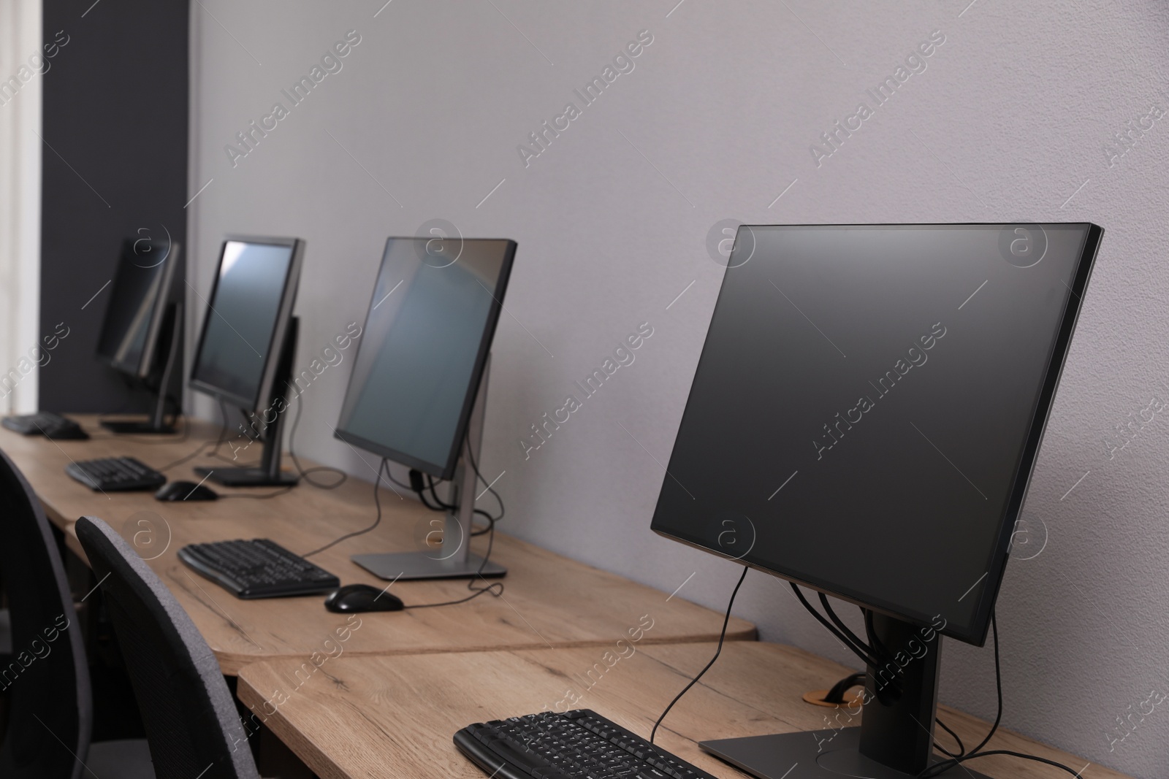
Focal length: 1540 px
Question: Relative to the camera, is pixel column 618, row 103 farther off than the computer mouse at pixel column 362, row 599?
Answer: yes

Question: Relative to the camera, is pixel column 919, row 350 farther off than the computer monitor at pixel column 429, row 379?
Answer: no

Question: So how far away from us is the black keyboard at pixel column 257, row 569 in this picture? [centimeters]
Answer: 219.5cm

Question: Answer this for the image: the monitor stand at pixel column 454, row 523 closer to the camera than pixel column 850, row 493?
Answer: no

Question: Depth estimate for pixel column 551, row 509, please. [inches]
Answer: 100.8in

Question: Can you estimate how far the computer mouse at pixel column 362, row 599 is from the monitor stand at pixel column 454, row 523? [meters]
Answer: 0.297m

